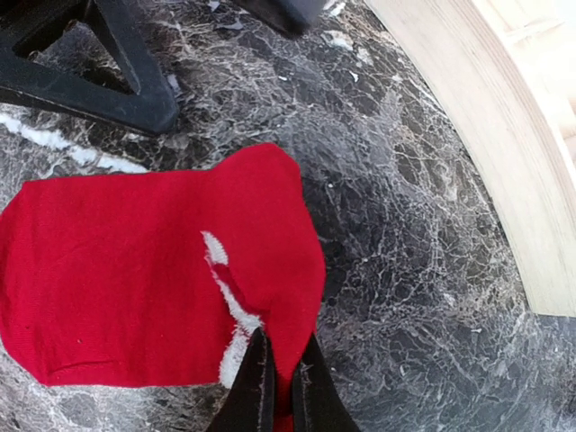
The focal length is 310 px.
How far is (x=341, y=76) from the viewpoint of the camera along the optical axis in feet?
0.428

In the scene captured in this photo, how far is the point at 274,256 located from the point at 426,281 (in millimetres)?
77

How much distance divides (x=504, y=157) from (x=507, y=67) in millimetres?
45

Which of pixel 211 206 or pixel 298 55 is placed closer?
pixel 211 206

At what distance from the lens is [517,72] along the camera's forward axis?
3.66 inches

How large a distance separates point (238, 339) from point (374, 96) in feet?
0.393

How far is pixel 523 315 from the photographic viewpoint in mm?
141

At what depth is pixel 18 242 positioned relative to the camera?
0.088m

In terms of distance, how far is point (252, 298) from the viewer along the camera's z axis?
9.4 centimetres

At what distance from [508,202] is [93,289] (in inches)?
7.59

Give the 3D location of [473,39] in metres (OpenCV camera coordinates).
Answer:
(0.086, -0.079, 0.102)

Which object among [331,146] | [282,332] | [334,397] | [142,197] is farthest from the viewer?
[331,146]

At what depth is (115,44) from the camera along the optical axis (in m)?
0.086

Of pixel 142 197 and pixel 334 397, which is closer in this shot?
pixel 334 397

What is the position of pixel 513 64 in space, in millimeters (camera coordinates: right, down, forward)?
(98, -64, 93)

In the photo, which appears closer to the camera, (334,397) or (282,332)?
(334,397)

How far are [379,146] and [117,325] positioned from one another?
128 millimetres

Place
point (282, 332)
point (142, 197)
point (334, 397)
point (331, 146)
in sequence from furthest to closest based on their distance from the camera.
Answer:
1. point (331, 146)
2. point (142, 197)
3. point (282, 332)
4. point (334, 397)

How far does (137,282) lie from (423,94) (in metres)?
0.159

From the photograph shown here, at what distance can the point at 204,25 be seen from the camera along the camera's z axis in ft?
0.390

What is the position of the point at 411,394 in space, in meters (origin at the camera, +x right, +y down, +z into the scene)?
(0.062, 0.083, 0.118)

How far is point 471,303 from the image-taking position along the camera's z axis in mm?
132

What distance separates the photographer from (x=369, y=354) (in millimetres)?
116
